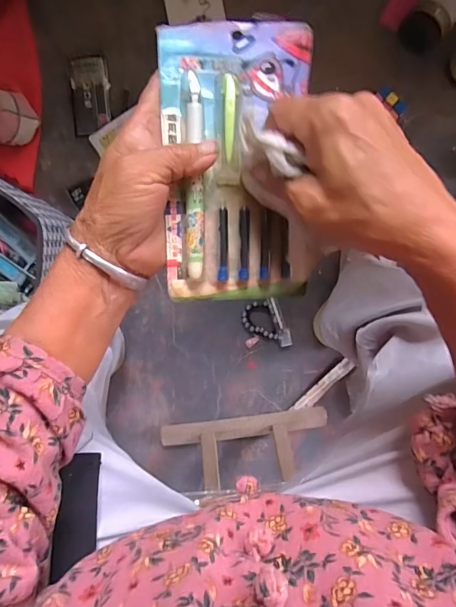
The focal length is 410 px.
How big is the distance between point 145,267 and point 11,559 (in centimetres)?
16.6

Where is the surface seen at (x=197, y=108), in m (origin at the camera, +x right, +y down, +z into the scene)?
(-0.019, -0.119, 0.250)

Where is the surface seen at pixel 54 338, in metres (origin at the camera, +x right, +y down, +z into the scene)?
(-0.101, 0.020, 0.239)

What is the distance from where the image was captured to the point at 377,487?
0.321 m

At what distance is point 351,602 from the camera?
0.610 ft

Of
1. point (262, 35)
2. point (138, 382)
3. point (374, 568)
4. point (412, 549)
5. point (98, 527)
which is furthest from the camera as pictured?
point (138, 382)

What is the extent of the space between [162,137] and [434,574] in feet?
0.929

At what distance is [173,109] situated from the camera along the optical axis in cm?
25.4

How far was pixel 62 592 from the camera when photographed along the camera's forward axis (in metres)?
0.210

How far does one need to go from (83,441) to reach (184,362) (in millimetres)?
414

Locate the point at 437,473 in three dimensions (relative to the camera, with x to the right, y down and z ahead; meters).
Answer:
(0.138, 0.112, 0.271)

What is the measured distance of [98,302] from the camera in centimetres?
24.8

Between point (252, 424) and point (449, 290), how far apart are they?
554mm

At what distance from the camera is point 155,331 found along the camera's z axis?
719 millimetres

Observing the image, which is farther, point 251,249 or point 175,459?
point 175,459

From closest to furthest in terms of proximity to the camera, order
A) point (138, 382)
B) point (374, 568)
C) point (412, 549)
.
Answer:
point (374, 568) < point (412, 549) < point (138, 382)

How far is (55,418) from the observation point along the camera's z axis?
0.237m

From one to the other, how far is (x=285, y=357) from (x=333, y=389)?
0.104 meters

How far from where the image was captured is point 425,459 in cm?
26.9

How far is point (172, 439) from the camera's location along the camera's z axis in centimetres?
70.9

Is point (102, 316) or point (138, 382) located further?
point (138, 382)

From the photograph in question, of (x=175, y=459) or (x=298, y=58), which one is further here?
(x=175, y=459)

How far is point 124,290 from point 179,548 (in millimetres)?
150
